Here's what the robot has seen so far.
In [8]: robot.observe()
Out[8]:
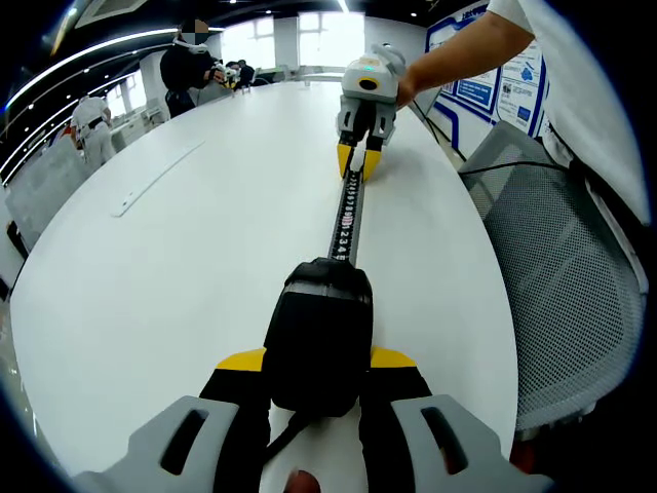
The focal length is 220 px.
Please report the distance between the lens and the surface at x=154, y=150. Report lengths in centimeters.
46.1
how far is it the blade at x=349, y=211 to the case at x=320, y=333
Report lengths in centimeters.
18.4
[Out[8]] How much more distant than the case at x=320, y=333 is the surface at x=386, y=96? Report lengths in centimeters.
14.8
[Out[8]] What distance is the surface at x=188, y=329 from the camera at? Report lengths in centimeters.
15.1
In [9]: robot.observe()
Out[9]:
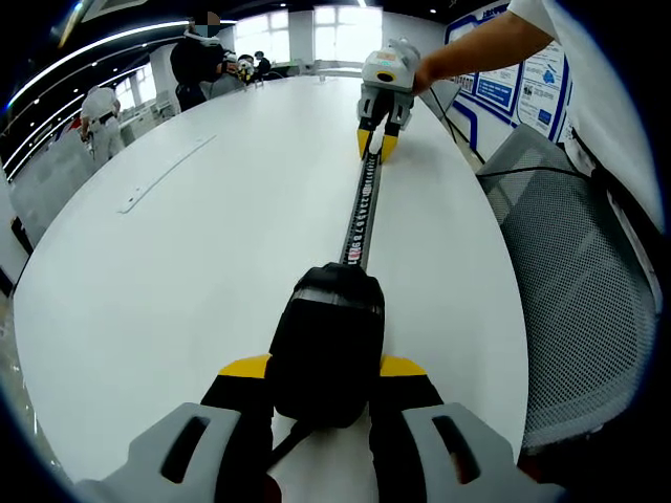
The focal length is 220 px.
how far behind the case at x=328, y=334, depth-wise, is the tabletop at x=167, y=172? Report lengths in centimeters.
25.6
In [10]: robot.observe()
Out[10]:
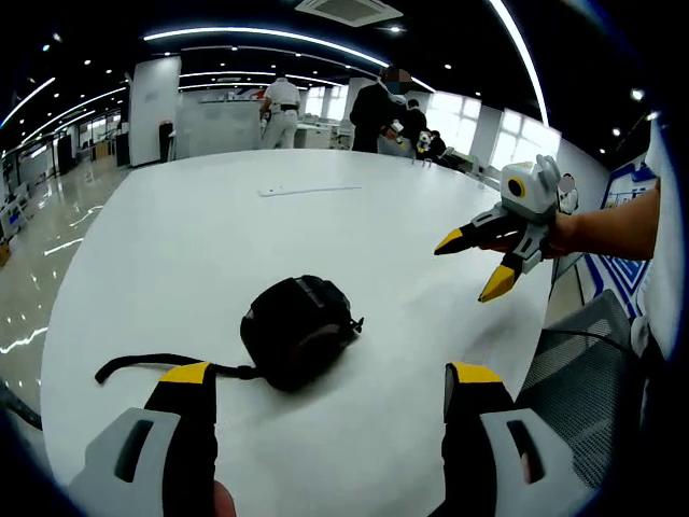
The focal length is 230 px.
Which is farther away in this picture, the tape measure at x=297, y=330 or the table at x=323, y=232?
table
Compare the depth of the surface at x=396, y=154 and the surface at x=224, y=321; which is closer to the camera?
surface at x=224, y=321
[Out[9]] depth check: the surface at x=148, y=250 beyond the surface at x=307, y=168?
No
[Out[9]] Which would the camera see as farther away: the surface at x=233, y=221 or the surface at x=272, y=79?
surface at x=272, y=79
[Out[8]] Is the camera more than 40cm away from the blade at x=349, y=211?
No
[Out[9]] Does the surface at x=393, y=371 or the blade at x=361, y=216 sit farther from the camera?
blade at x=361, y=216
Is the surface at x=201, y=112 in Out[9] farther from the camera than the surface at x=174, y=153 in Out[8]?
Yes
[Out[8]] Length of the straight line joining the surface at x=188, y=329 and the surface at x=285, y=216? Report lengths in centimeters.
16.0
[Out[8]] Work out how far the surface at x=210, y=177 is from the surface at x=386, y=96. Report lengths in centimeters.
29.5
